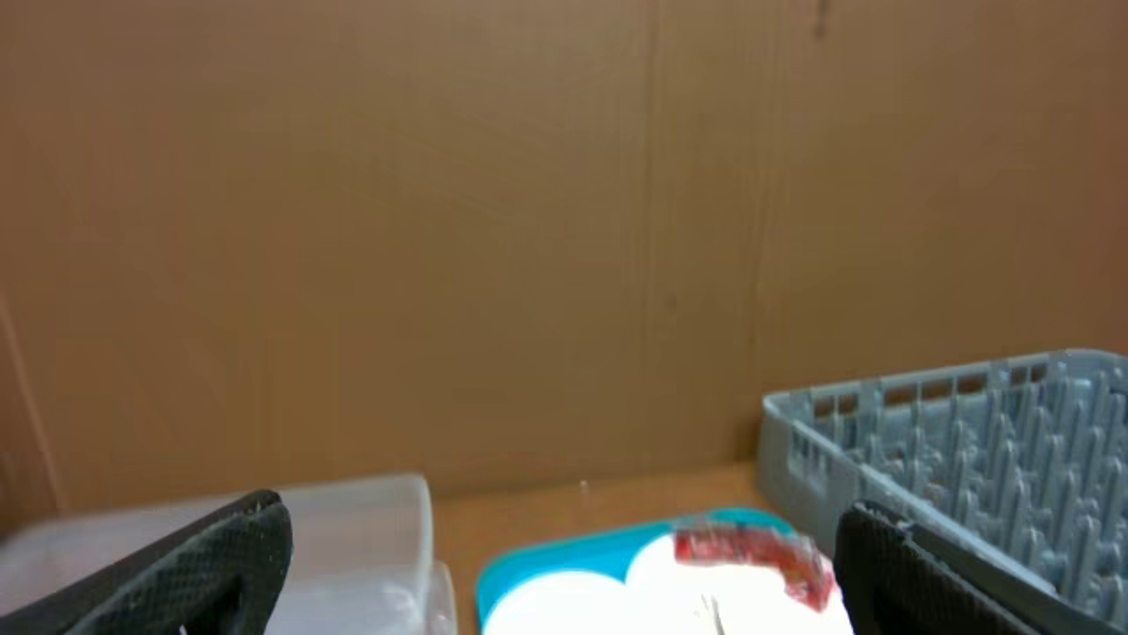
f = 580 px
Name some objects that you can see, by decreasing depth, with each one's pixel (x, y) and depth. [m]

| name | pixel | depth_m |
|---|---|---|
| gray plastic basket | [1021, 463] | 0.659 |
| blue tray | [612, 554] | 0.547 |
| clear plastic bin | [362, 561] | 0.504 |
| white plate | [748, 598] | 0.482 |
| red translucent packet | [809, 581] | 0.474 |

